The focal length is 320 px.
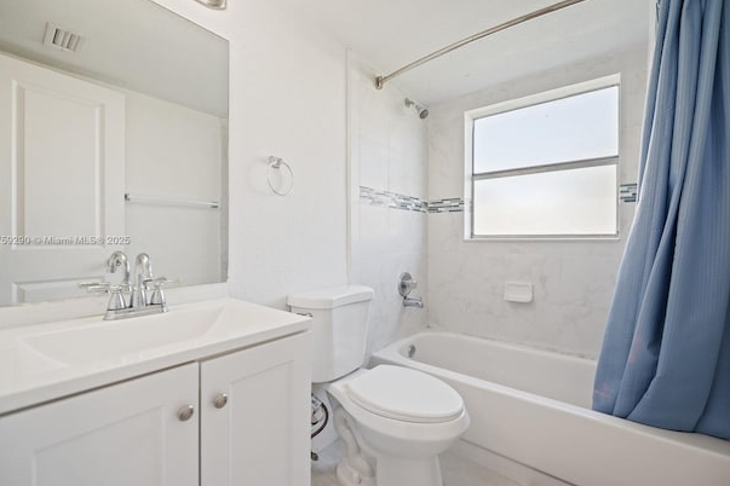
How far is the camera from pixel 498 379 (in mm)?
2088

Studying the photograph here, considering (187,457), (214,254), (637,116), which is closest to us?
(187,457)

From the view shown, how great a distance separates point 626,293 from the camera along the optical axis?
4.03 ft

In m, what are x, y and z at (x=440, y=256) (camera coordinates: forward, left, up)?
(2.47, -0.57, -0.11)

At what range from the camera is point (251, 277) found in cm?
133

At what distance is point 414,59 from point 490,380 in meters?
2.07

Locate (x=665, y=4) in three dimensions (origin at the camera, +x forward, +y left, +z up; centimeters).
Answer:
(120, -111, 89)

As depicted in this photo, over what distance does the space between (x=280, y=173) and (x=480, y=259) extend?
5.06 feet

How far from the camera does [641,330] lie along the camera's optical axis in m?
1.16

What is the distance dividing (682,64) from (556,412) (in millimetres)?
1367

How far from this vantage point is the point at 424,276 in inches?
98.3

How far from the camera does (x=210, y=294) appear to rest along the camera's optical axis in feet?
3.95

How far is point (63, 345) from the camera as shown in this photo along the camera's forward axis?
796 millimetres

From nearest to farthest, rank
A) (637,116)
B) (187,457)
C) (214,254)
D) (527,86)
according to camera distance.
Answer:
(187,457)
(214,254)
(637,116)
(527,86)

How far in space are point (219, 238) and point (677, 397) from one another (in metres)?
1.73

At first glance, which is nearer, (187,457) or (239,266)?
(187,457)

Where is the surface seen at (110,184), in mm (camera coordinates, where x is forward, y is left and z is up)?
(994, 799, 184)

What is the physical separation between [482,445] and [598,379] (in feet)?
1.96

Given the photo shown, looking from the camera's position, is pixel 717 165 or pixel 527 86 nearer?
pixel 717 165

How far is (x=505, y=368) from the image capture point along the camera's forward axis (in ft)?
6.79

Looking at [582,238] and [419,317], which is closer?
[582,238]

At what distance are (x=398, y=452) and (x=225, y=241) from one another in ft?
3.38

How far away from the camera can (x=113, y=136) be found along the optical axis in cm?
100
